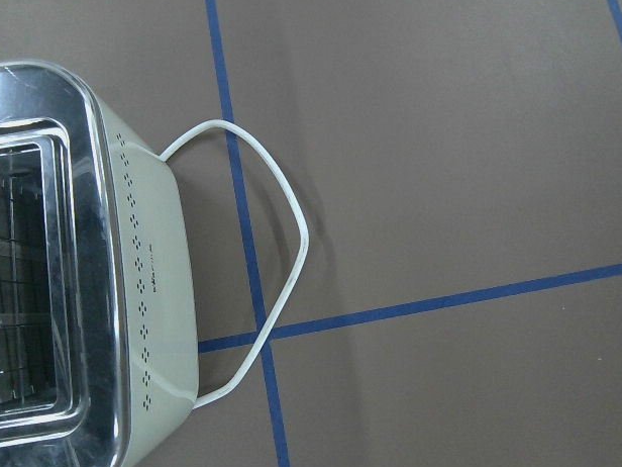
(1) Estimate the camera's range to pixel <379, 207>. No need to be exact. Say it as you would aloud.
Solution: Seventeen inches
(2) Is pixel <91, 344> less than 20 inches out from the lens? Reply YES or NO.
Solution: YES
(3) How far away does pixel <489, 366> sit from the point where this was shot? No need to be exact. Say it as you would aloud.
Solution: Sixteen inches
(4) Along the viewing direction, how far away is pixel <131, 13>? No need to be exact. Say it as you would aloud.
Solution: Nineteen inches
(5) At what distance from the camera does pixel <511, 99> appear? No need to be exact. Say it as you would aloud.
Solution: Eighteen inches
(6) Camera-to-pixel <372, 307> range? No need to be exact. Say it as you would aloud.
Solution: Seventeen inches
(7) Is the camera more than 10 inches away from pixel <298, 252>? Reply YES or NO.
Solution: YES
